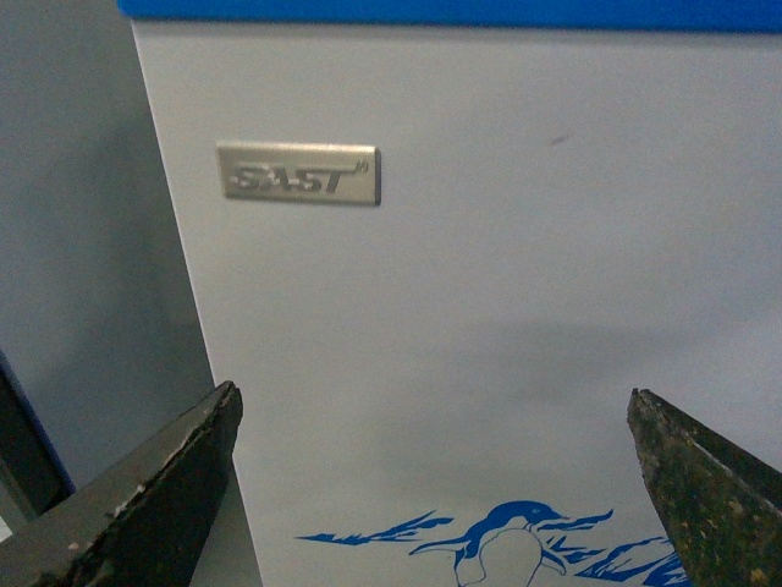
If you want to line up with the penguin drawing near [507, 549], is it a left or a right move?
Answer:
right
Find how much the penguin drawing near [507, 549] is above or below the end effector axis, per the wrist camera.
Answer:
down by 0.228 meters
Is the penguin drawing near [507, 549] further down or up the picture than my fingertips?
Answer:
down
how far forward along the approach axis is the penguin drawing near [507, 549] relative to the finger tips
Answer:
0.114 meters
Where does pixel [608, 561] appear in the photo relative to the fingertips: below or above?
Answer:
below
